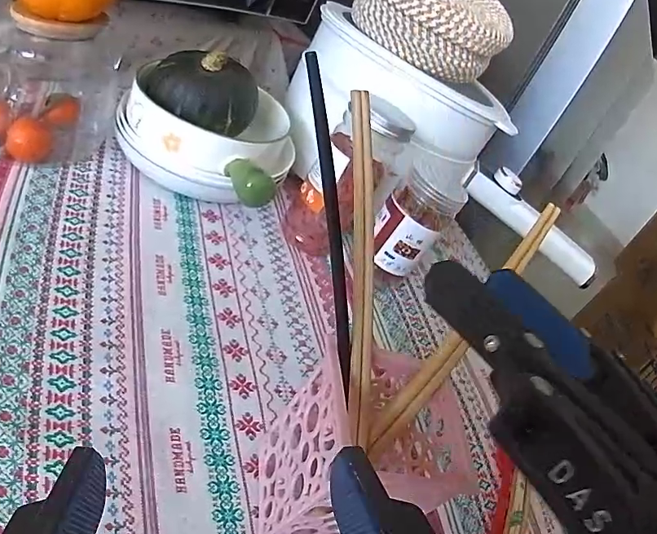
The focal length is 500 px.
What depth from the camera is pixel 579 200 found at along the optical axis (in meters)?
2.721

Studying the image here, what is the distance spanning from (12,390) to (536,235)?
11.98 inches

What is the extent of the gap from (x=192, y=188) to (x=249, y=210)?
7.2 cm

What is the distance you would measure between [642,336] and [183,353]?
3.669 ft

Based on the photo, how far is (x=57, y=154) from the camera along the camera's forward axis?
0.386 metres

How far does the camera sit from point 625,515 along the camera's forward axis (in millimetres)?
98

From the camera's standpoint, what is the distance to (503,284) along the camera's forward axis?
19.9cm

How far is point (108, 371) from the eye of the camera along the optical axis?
274 millimetres

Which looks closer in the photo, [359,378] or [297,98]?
[359,378]

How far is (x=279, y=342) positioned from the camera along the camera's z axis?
0.368 metres

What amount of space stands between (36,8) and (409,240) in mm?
365

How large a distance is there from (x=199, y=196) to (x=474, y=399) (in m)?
0.310

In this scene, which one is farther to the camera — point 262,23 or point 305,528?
point 262,23

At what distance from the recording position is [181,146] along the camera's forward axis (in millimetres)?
390

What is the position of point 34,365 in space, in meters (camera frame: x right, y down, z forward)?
(-0.168, 0.055, 0.249)

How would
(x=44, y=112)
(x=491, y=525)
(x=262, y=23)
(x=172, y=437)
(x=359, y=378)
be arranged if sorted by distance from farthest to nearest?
(x=262, y=23)
(x=44, y=112)
(x=491, y=525)
(x=172, y=437)
(x=359, y=378)

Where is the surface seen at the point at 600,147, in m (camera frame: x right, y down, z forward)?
(0.787, -0.354, 1.251)

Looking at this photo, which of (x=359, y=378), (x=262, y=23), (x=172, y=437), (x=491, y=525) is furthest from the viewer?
(x=262, y=23)

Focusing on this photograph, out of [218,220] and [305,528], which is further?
[218,220]

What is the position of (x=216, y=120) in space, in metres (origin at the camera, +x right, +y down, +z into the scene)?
(-0.090, -0.126, 0.405)

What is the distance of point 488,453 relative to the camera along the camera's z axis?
0.398 m

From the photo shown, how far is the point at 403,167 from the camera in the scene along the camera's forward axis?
1.511ft

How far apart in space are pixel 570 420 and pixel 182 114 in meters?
0.373
